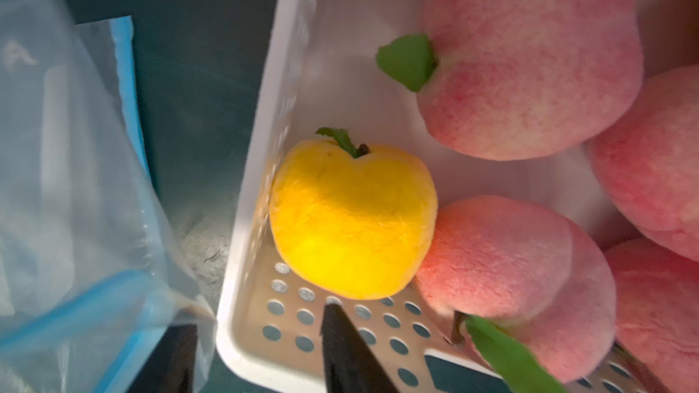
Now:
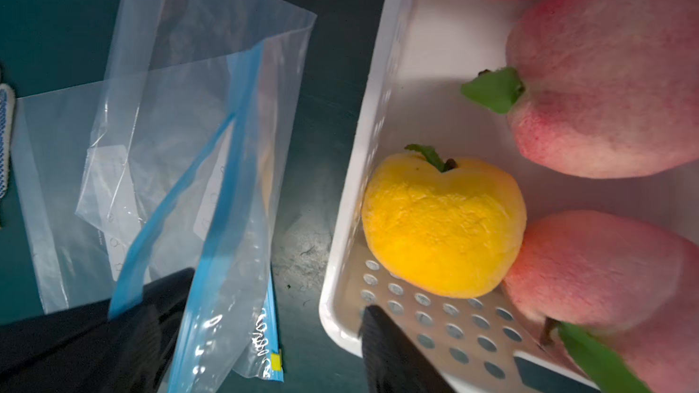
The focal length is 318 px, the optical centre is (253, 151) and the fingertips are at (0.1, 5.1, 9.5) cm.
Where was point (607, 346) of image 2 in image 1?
[514, 337]
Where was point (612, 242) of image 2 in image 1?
[516, 227]
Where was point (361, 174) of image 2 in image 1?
[265, 162]
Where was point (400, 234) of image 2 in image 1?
[311, 232]
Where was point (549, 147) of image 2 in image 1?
[463, 126]
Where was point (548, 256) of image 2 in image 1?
[459, 245]
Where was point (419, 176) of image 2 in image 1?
[330, 163]
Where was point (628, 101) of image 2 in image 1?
[541, 71]
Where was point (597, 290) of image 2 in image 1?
[505, 280]
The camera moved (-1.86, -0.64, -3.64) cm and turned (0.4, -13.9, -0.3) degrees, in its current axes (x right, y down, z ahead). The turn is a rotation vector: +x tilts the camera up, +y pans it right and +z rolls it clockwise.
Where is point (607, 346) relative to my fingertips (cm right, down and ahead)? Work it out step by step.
In image 1: (514, 337)
Lens distortion: small
Without the rotation = (514, 337) rotated by (-0.4, 13.9, 0.3) degrees = (680, 397)
Disparity in x = 680 − 607 = 73 px
Pixels from centre = 680 − 253 = 427 px
Depth = (focal length × move right − pixels from centre × move ahead) / disparity = (318 × (-1.86) − 427 × (-3.64)) / 73 = (-591.48 − (-1554.28)) / 73 = 962.8 / 73 = 13.2 cm
Right of the camera ≈ 14.7 cm
Down from the camera ≈ 7.7 cm
From the fingertips = (right, down, depth) − fingertips = (14.7, 7.7, 13.2) − (0.1, 5.1, 9.5) = (14.6, 2.6, 3.7) cm
If I closed now, would that point be between the fingertips? no
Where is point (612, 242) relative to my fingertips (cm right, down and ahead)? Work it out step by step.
In image 1: (516, 227)
Lens distortion: small
Without the rotation = (516, 227) rotated by (-0.4, 13.9, 0.3) degrees = (683, 254)
Disparity in x = 683 − 612 = 71 px
Pixels from centre = 683 − 253 = 430 px
Depth = (focal length × move right − pixels from centre × move ahead) / disparity = (318 × (-1.86) − 430 × (-3.64)) / 71 = (-591.48 − (-1565.2)) / 71 = 973.72 / 71 = 13.7 cm
Right of the camera = (x − centre x) × depth / focal length = (612 − 253) × 13.7 / 318 = 15.5 cm
Down from the camera = (y − centre y) × depth / focal length = (242 − 151) × 13.7 / 318 = 3.9 cm
From the fingertips = (right, down, depth) − fingertips = (15.5, 3.9, 13.7) − (0.1, 5.1, 9.5) = (15.4, -1.2, 4.2) cm
If I closed now, would that point be between the fingertips? no
